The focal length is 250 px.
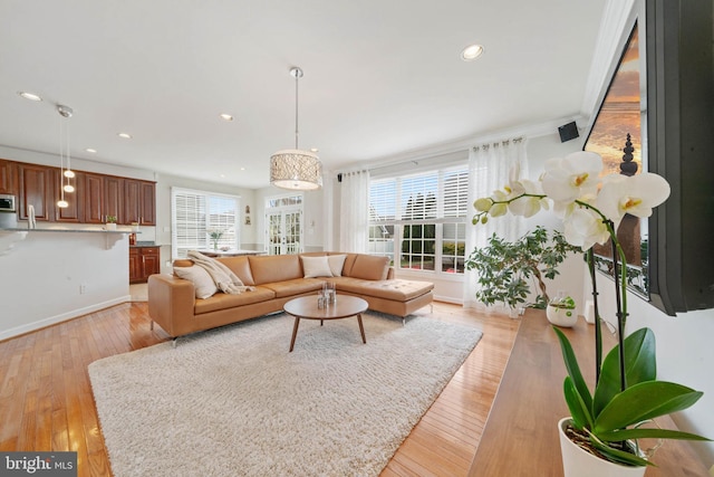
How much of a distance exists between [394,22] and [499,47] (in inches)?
34.2

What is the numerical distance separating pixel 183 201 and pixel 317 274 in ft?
15.5

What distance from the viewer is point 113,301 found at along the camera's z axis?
3828 millimetres

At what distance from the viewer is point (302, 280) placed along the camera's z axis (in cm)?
384

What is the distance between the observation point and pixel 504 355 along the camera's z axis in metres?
2.37

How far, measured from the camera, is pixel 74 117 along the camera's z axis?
3100mm

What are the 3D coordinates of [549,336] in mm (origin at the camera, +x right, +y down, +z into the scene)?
(1078, 550, 1393)

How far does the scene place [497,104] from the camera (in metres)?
2.78

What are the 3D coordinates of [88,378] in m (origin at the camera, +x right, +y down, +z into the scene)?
(-2.09, 1.08, 1.93)

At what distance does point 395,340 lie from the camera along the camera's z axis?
104 inches

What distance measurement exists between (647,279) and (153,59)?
325 cm

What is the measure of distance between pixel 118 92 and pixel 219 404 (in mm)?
3145

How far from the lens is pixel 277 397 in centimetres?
171

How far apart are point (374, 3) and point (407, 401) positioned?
2.61 metres

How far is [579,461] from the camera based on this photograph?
473 mm

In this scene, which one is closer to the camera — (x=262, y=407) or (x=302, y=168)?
(x=262, y=407)

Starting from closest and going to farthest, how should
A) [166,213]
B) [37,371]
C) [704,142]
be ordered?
[704,142]
[37,371]
[166,213]

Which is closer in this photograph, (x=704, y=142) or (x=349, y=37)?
(x=704, y=142)

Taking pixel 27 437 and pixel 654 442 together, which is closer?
pixel 654 442

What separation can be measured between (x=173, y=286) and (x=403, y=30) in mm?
2907

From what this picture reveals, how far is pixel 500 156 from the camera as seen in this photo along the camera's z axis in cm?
352

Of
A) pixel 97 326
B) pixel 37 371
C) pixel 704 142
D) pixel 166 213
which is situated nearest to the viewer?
pixel 704 142

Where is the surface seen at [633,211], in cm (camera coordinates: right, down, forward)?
(46, -4, 41)
